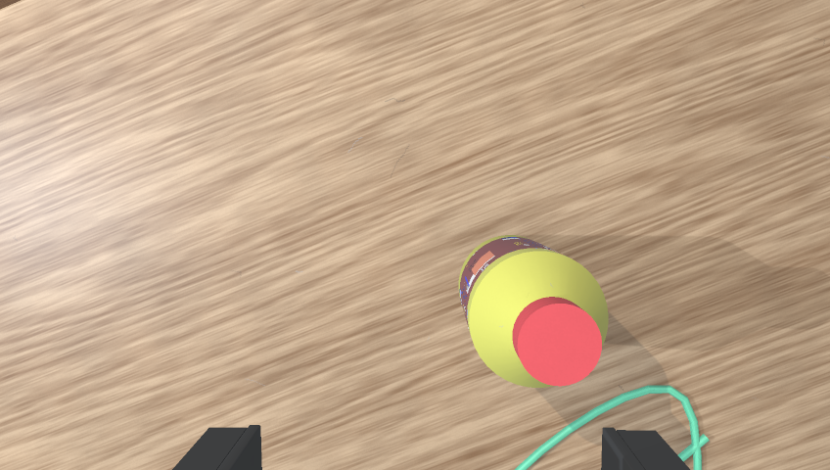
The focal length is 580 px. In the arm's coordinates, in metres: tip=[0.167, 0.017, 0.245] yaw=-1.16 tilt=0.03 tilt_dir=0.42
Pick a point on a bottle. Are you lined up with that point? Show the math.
Bottle: pixel (532, 312)
Going straight down, the gripper lands at: (430, 283)
Error right in the picture ≈ 0.036 m
Error up in the picture ≈ 0.010 m, ignoring height (the point only appears below the landing spot because of the viewpoint)
Picture right, in the arm's axes = (cos(yaw), sin(yaw)) = (cos(-1.16), sin(-1.16)) = (0.399, -0.917)
Picture up, in the arm's axes = (-sin(yaw), cos(yaw)) = (0.917, 0.399)
Move = error right * picture right + error up * picture up = 0.036 * (0.399, -0.917) + 0.010 * (0.917, 0.399) = (0.024, -0.029) m
Goal = tip + move = (0.167, 0.017) + (0.024, -0.029) = (0.191, -0.012) m
Length of the move = sqrt(0.024^2 + (-0.029)^2) = 0.038 m
Lined up (within 0.02 m)? 0.038 >= 0.02, so no
